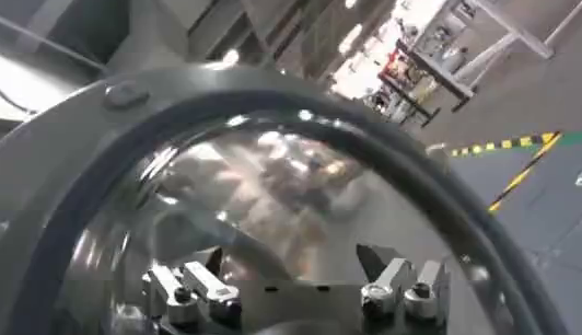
Let me know the depth of the spot at (571, 41).
A) 2.37 meters
B) 5.15 meters
C) 1.09 meters
A)
Which one is closer to the lens, the spot at (477, 153) or the spot at (533, 224), in this image?
A) the spot at (533, 224)
B) the spot at (477, 153)
A)
Does the camera see the spot at (477, 137) from a shorter distance than the spot at (63, 38)?
A) No
B) Yes
B)
How far does the camera sit from the spot at (556, 231)?
A) 1.97 meters
B) 1.11 meters
B)
dist the spot at (477, 153) to the spot at (569, 89)?
A) 1.24 meters
B) 0.61 meters
C) 2.51 meters
D) 5.11 meters
B)
How far back from the lens is the spot at (569, 89)?
A) 7.63 meters
B) 3.73 meters
C) 1.82 meters
C)
